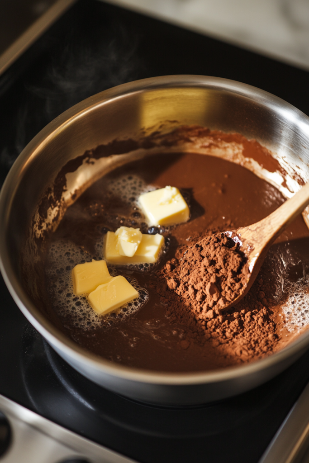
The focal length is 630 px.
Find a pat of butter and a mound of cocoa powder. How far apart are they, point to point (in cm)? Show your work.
Pat of butter: pixel (140, 253), depth ≈ 45.0 cm
Mound of cocoa powder: pixel (206, 294), depth ≈ 41.1 cm
Difference in the image plane ≈ 5.0 cm
Depth difference = 45.0 - 41.1 = 3.9 cm
Straight-line distance = √(difference in the image plane² + depth difference²) = √(5.0² + 3.9²) = 6.3 cm
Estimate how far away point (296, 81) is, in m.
0.532
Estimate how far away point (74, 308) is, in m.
0.431
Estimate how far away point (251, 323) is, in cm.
41.2
